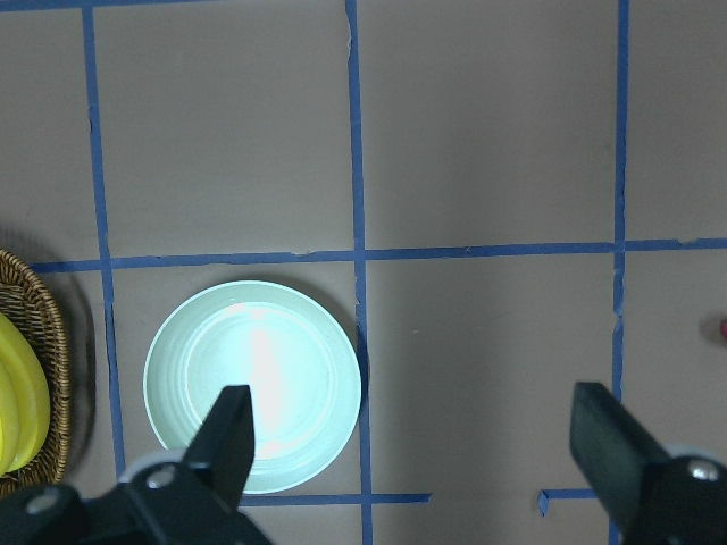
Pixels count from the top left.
What is the forward (approach-axis) distance from the jaw tips to the plate seen at (256, 334)? Tell me briefly. -> Approximately 0.317 meters.
In which direction and by how much should the end effector translate sideways to align with the plate seen at (256, 334)? Tell me briefly. -> Maybe 0.126 meters left.
